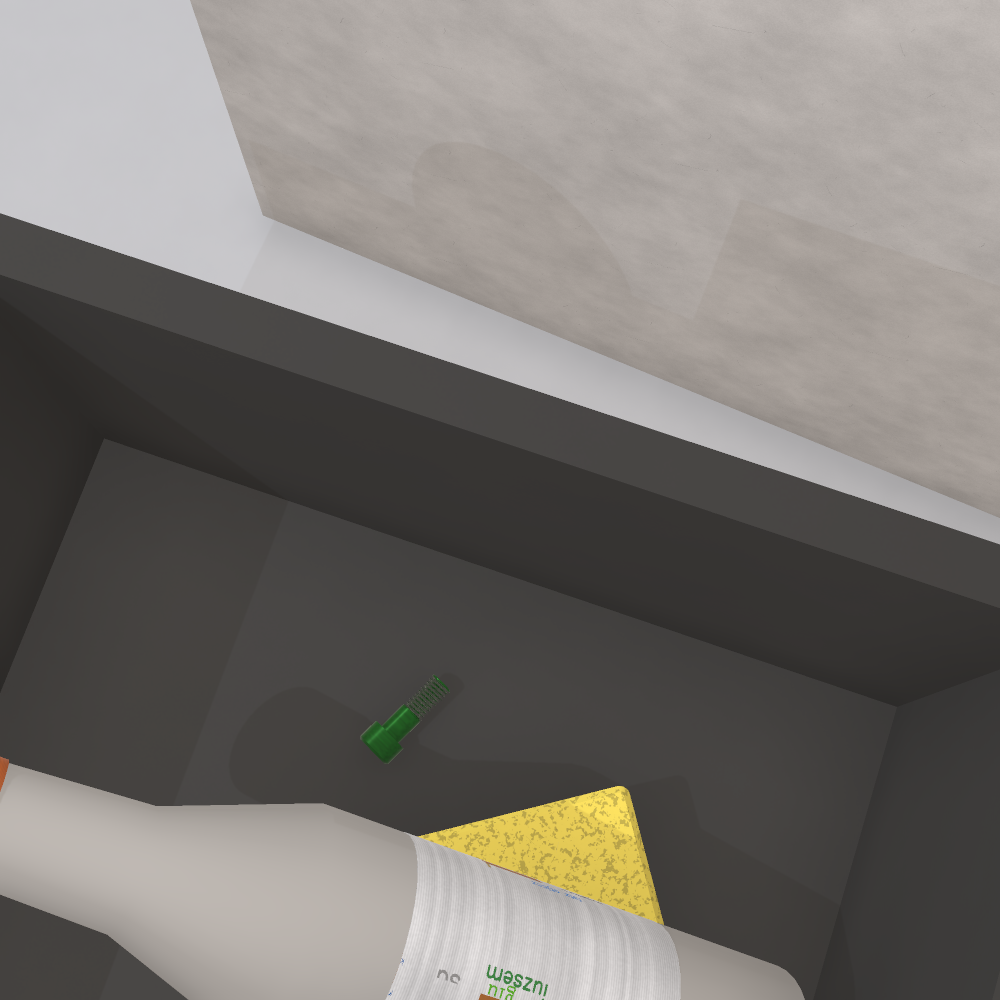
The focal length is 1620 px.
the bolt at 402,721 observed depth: 51 centimetres
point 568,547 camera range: 45 centimetres
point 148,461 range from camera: 53 centimetres
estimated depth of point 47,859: 37 centimetres
